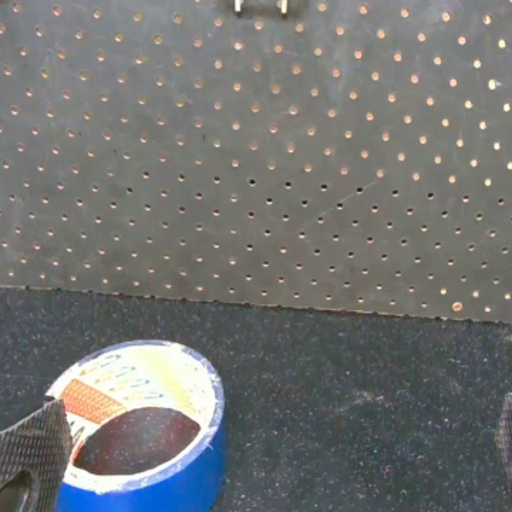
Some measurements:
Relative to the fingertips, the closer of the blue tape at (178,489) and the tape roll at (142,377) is the blue tape.
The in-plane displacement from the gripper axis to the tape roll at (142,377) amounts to 3.4 inches to the left and 4.5 inches down.
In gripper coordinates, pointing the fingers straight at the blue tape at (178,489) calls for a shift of 1.9 inches to the left and 4.2 inches down.
